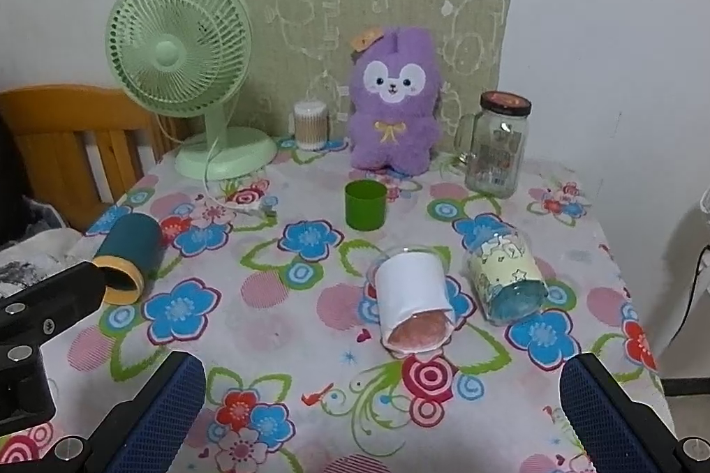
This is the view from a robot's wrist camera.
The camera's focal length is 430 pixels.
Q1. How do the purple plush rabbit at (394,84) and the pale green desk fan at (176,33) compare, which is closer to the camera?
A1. The pale green desk fan sits closer.

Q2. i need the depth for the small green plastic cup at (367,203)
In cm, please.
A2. The depth is 51.0 centimeters.

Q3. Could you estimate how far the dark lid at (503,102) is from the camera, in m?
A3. The depth is 0.545 meters.

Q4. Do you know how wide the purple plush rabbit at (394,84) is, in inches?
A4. I'd estimate 5.0 inches.

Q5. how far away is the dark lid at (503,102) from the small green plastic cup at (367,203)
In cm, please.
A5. The distance is about 23.1 centimeters.

